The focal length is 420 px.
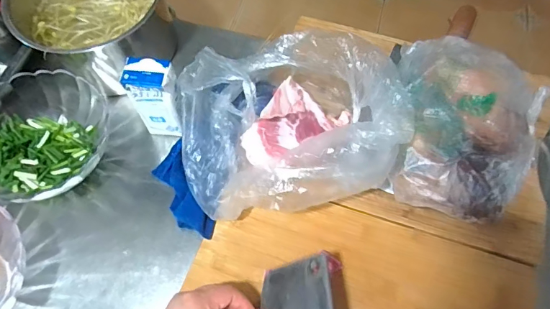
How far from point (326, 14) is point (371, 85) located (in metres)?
1.685

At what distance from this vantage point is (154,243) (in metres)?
0.551

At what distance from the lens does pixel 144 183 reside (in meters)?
0.601

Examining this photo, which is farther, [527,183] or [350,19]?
[350,19]

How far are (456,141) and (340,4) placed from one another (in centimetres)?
179.9

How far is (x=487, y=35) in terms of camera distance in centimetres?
233.1

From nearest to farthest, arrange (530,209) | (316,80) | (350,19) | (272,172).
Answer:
(272,172) < (530,209) < (316,80) < (350,19)

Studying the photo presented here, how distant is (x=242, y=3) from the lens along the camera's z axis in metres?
2.049

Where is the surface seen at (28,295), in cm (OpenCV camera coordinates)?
(-30.5, 17.5, 51.8)

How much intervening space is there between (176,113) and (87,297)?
25.7 centimetres

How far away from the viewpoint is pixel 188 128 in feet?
1.784

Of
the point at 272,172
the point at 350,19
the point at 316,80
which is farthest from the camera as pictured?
the point at 350,19

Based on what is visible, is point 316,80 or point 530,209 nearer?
point 530,209

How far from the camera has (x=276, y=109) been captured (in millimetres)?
540

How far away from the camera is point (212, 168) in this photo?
542 mm

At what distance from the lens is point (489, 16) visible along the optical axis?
7.810 feet

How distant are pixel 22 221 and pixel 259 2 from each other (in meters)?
1.720

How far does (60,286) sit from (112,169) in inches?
6.73

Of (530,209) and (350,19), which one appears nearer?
(530,209)

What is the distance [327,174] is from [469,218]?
18.1 centimetres

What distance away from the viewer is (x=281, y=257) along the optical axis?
1.698ft

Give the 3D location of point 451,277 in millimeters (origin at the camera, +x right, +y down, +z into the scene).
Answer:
(211, 147, 502)

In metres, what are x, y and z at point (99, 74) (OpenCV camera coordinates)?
(-0.272, -0.125, 0.651)
